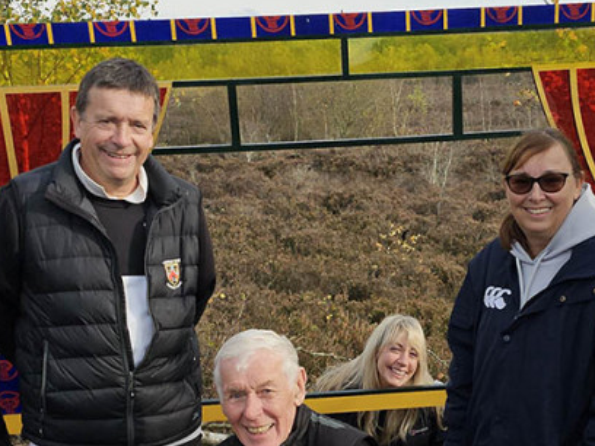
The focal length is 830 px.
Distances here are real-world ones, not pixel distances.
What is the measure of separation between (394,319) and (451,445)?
979 millimetres

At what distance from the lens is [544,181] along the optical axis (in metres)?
2.23

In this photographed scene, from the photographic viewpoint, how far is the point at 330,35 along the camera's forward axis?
327cm

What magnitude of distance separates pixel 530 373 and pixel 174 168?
12059mm

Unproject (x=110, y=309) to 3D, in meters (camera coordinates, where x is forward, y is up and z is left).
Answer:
(2.54, -0.26, 0.57)

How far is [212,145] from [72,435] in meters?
1.48

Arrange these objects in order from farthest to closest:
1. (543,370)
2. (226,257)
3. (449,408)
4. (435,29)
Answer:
1. (226,257)
2. (435,29)
3. (449,408)
4. (543,370)

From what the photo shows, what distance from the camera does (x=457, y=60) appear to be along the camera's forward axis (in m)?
3.31

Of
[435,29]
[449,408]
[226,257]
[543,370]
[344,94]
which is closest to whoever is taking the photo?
[543,370]

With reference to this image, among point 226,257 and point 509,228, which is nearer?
point 509,228

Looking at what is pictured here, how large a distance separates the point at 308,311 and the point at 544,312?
742 centimetres

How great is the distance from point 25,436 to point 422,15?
2.10 metres

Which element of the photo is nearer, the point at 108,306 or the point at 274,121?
the point at 108,306

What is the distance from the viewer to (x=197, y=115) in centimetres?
1385

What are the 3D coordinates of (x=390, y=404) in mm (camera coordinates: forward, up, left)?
(3500, -770, -394)

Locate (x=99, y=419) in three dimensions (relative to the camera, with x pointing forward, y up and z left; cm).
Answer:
(253, -59, 60)

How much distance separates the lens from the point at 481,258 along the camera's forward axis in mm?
2500

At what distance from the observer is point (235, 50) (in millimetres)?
3288

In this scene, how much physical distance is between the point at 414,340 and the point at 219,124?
32.7 ft

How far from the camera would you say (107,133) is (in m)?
2.48

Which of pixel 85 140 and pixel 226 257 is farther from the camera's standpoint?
pixel 226 257

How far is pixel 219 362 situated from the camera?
218 centimetres

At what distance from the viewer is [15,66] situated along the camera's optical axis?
328 centimetres
